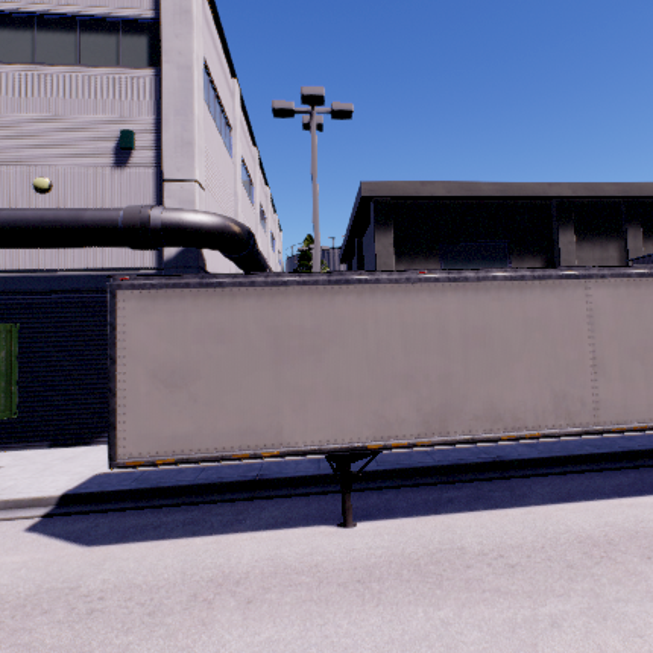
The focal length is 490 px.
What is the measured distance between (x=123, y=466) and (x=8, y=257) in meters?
9.82

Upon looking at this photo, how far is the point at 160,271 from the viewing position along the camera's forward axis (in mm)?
14543

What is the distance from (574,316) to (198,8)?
566 inches

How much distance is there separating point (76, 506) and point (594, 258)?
25.6m

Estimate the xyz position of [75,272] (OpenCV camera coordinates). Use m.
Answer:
(-6.94, -1.54, 14.50)

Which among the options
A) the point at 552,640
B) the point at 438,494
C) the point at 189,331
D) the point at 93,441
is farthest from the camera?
the point at 93,441

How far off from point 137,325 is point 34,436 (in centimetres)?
919

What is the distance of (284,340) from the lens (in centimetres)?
772

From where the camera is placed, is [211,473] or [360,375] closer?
[360,375]

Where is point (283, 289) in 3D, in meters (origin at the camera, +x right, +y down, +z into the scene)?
(-0.64, -0.59, 7.74)

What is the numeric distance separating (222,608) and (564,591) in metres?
3.89

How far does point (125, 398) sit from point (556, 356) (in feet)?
22.4

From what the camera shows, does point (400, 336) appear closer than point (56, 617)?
No

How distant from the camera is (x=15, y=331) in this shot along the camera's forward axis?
40.3 feet

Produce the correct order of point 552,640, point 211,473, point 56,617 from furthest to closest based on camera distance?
1. point 211,473
2. point 56,617
3. point 552,640

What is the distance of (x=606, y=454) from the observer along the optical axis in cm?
1013

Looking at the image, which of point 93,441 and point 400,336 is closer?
point 400,336

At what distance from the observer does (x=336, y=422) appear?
7.70m

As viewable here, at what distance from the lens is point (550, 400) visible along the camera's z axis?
25.5 ft

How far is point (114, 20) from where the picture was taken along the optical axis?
48.6 feet

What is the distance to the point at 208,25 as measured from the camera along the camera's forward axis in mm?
17605

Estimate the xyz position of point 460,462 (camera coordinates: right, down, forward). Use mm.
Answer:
(2873, 2860, 10111)

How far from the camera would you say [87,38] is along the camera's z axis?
14.8 metres
